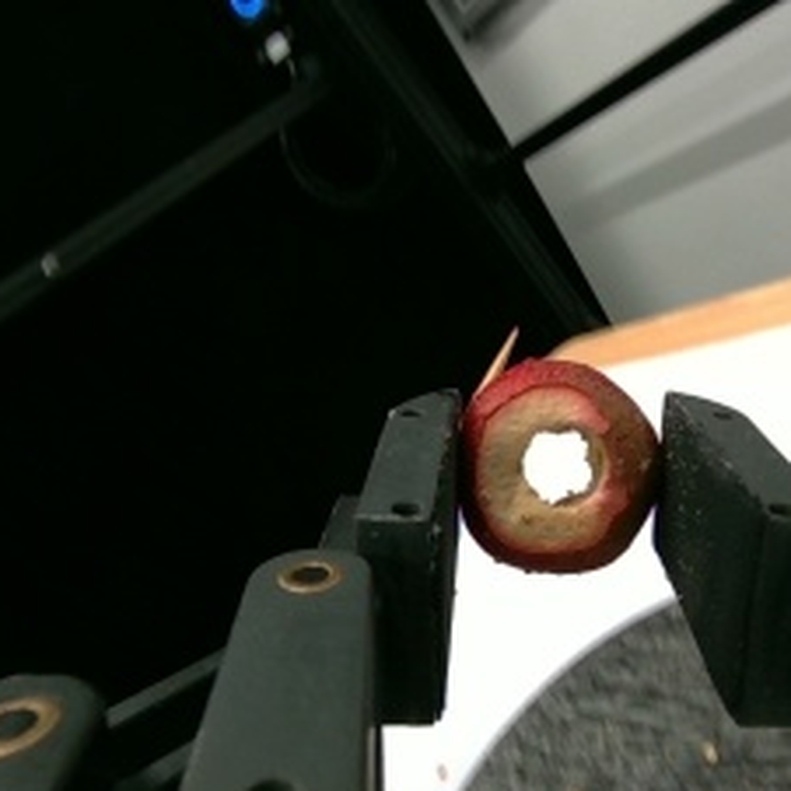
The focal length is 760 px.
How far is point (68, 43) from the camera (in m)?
1.192
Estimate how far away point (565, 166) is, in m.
1.731
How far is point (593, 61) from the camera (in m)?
1.522
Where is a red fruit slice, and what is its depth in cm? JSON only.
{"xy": [565, 537], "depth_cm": 10.3}
